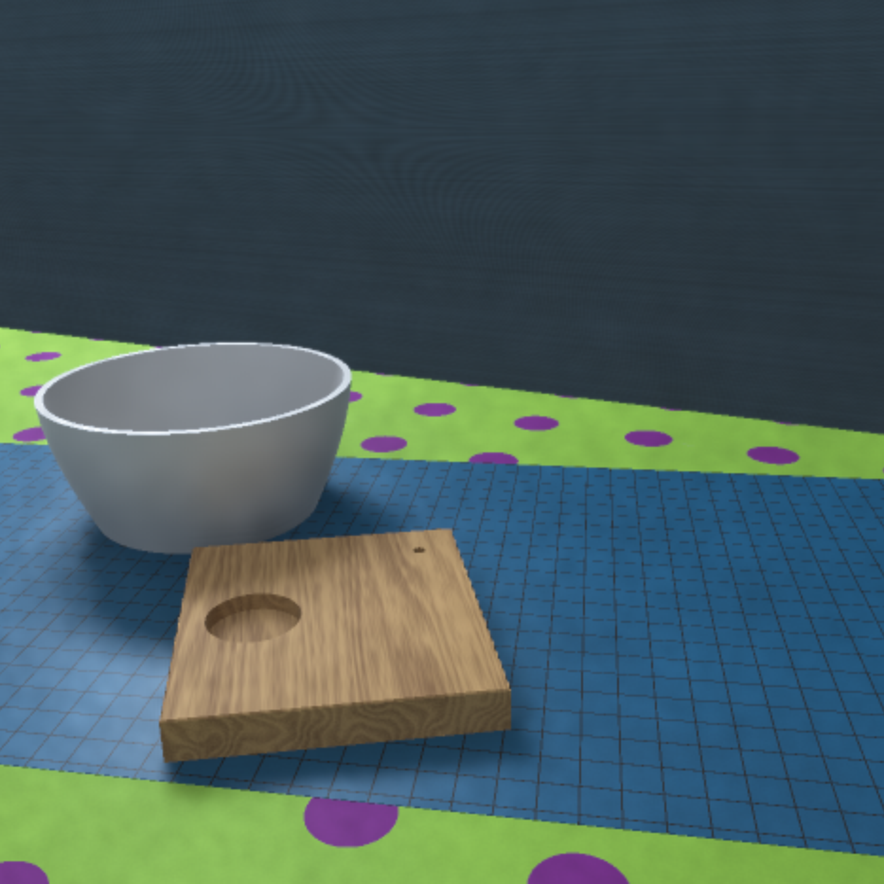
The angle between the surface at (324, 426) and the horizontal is 79°.
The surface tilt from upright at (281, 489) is 19°.
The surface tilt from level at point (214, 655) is 0°.
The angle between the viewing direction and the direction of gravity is 70°.
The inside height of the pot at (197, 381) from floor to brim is 5 centimeters.
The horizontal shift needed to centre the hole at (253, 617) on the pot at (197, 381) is 12 centimeters.
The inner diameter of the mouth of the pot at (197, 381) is 11 centimeters.
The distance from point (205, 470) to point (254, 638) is 7 centimeters.
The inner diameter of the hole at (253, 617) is 3 centimeters.
